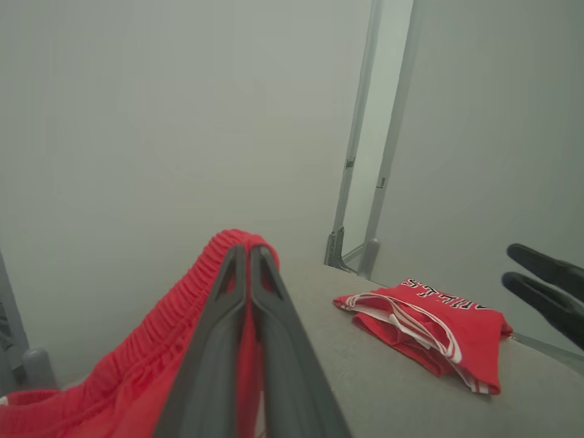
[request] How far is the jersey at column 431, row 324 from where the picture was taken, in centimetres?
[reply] 42.8 cm or so.
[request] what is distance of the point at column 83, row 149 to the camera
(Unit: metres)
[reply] Looks like 0.453 m.
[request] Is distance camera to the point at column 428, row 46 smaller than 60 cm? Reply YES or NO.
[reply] NO
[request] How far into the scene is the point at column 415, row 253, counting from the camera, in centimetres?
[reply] Roughly 110.2 cm.
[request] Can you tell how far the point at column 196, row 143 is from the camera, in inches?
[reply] Its depth is about 24.4 in.
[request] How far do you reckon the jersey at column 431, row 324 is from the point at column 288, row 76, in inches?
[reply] Best guess: 25.2 in.
